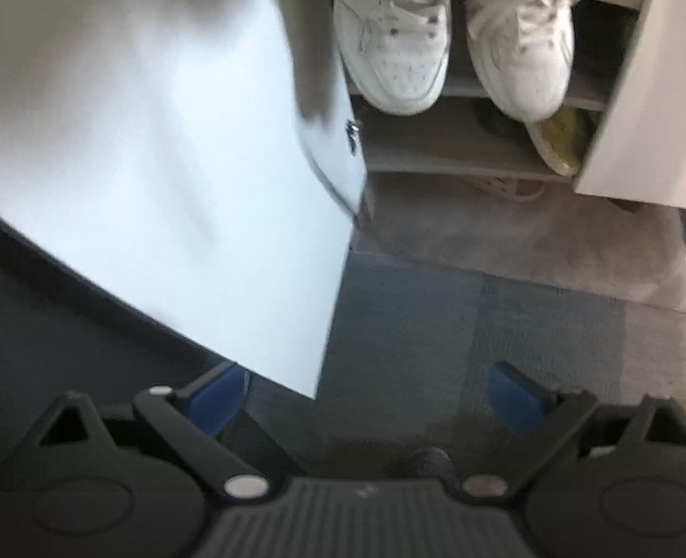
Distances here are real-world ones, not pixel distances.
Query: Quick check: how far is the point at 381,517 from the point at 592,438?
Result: ~6.0 centimetres
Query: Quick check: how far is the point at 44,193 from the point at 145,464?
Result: ~19.1 centimetres
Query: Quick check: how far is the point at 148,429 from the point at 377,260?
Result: ~82.2 centimetres
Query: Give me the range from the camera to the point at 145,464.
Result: ~6.4 centimetres
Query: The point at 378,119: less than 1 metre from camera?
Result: Yes
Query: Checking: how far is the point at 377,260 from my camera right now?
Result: ~89.1 centimetres
